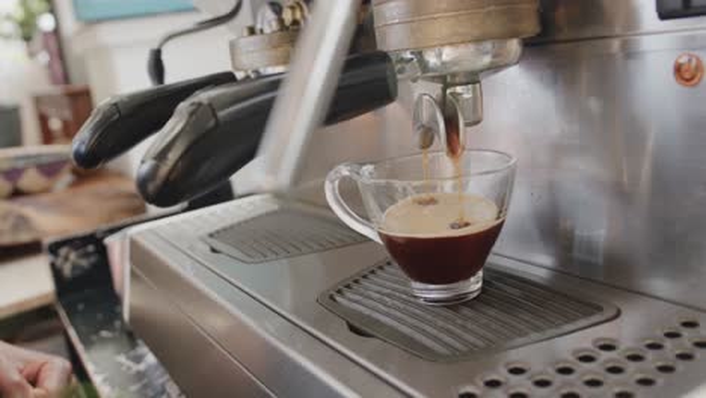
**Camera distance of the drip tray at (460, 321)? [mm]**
482 mm

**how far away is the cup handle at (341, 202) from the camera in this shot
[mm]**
534 mm

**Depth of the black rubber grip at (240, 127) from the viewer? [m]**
0.449 m

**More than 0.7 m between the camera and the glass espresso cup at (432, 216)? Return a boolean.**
false

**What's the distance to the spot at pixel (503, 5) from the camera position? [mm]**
446 mm

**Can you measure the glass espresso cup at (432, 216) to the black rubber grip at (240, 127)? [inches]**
4.0 in

